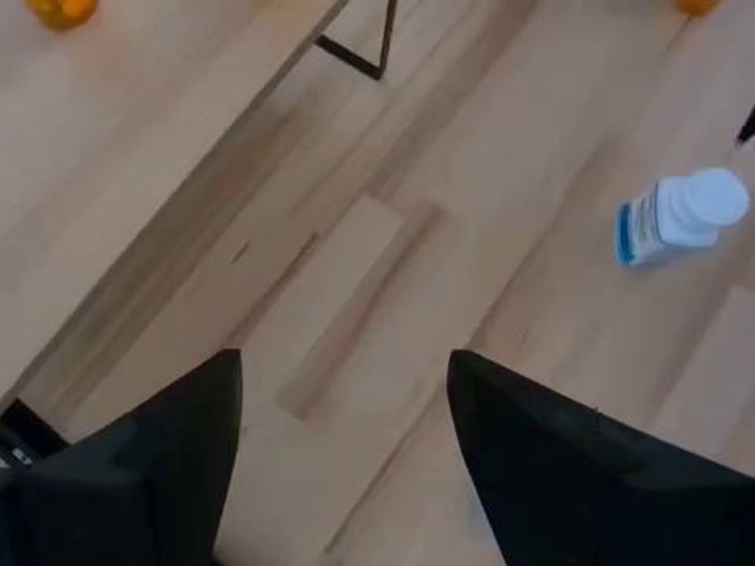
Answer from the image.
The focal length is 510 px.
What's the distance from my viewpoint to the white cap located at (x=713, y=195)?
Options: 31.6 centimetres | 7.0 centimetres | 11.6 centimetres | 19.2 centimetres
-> 31.6 centimetres
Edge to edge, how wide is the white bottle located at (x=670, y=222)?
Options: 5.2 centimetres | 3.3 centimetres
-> 5.2 centimetres
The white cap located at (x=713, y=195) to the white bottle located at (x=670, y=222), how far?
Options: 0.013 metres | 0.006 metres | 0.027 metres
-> 0.027 metres
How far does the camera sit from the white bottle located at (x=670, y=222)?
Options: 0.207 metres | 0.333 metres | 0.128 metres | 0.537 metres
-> 0.333 metres
